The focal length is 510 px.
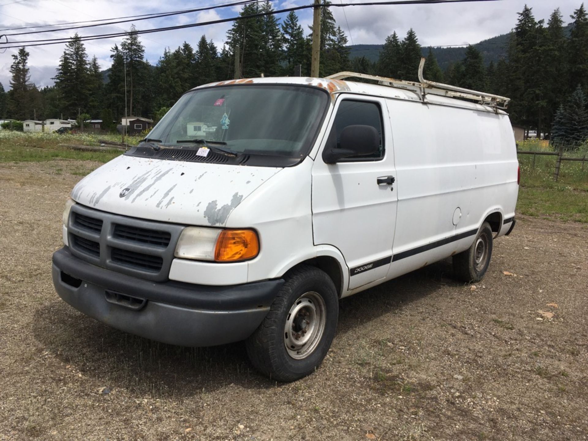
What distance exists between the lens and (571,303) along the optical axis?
5879 mm

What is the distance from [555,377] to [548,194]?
1256 cm

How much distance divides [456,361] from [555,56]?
86171 mm

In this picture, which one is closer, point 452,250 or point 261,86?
point 261,86

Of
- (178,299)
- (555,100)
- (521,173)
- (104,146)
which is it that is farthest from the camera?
(555,100)

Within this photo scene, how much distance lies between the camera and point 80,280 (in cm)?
368

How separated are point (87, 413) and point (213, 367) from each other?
3.16 ft

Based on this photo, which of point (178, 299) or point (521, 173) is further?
point (521, 173)

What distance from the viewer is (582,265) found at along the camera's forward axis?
7.57m

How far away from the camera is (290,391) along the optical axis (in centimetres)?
361

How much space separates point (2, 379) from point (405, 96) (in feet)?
13.4

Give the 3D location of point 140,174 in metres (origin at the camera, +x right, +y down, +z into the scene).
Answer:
(-1.14, -0.34, 3.78)

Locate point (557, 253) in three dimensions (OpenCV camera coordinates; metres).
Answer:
(4.26, 0.53, 8.27)

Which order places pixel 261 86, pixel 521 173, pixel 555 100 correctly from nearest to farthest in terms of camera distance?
pixel 261 86 < pixel 521 173 < pixel 555 100

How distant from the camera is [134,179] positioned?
373 centimetres

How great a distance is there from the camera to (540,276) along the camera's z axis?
6.95 metres

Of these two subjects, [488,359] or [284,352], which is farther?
[488,359]

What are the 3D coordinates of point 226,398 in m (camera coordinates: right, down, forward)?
(-0.46, 1.21, 3.45)

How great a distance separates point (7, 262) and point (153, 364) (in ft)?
11.0

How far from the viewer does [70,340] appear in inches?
165

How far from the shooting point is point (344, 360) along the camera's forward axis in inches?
162

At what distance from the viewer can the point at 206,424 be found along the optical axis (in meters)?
3.15

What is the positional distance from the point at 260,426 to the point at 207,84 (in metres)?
3.25
